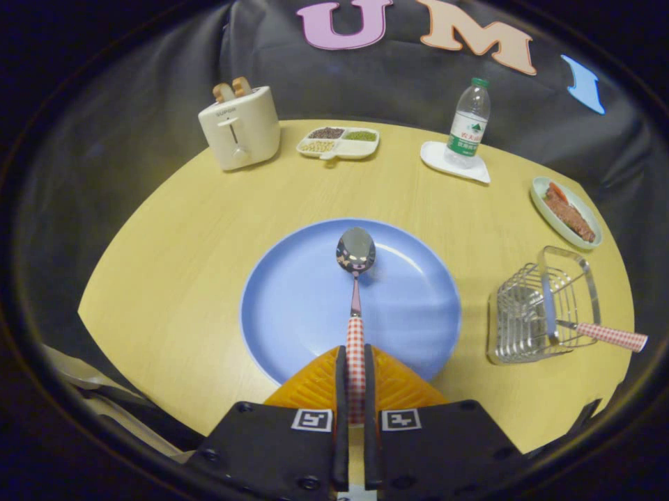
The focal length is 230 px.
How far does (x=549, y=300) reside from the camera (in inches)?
4.21

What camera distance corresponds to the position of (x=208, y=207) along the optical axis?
34.2cm

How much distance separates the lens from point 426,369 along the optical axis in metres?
0.160

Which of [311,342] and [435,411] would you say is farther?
[311,342]

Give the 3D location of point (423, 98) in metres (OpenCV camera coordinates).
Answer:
(0.228, -0.494, 0.459)

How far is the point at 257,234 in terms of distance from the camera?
0.294m

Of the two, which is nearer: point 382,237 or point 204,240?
point 382,237

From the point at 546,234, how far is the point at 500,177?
0.176 m

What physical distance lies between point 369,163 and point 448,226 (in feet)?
0.655

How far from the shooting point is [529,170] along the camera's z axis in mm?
384

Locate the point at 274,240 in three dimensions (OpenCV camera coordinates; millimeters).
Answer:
(-77, -15, 285)

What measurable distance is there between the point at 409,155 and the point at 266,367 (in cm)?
45.6

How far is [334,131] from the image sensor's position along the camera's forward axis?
0.448 m

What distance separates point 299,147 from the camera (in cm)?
41.0

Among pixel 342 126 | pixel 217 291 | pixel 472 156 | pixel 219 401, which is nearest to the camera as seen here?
pixel 219 401

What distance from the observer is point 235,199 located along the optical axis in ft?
1.137

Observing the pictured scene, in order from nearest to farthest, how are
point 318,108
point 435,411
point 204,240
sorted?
point 435,411
point 204,240
point 318,108

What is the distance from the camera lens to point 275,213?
12.45 inches

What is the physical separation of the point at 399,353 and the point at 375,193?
0.834 feet

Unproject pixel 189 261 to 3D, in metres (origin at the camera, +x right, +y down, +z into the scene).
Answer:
(-0.206, 0.016, 0.277)

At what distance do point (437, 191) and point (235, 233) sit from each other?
314mm

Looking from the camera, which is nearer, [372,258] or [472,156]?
[372,258]

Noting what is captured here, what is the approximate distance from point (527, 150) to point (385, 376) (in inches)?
30.28
